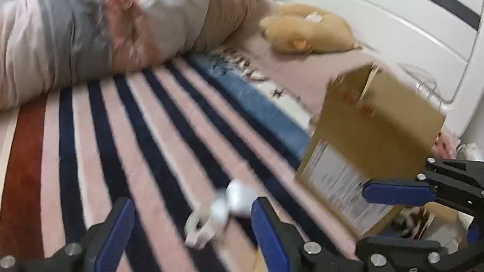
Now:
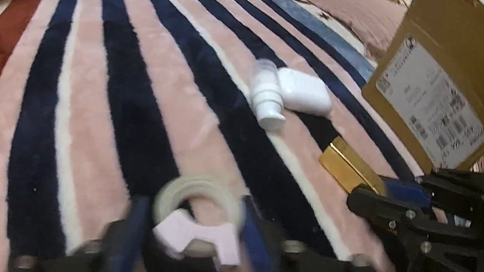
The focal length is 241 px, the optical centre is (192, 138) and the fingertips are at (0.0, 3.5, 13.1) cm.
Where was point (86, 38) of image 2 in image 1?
[91, 174]
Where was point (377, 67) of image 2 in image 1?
[304, 156]
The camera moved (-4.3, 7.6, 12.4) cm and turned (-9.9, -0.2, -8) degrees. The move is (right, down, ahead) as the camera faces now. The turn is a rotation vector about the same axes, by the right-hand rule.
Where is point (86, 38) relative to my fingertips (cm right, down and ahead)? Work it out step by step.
Same point in image 1: (91, 174)
Lens distortion: too large to triangulate
Depth by eye ~ 21.0 cm
Right of the camera ~ -10.7 cm
Down from the camera ~ -10.1 cm
From the fingertips = (right, down, depth) - fingertips = (-10.7, -10.1, 21.0) - (0.0, 3.5, 13.1) = (-10.7, -13.6, 7.9) cm
Between the fingers? no
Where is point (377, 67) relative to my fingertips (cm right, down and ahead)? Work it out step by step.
Same point in image 1: (304, 156)
Lens distortion: too large to triangulate
Depth by eye ~ 19.3 cm
Right of the camera ~ 19.7 cm
Down from the camera ~ -7.7 cm
From the fingertips = (right, down, depth) - fingertips = (19.7, -7.7, 19.3) - (0.0, 3.5, 13.1) = (19.7, -11.2, 6.2) cm
Between the fingers? no
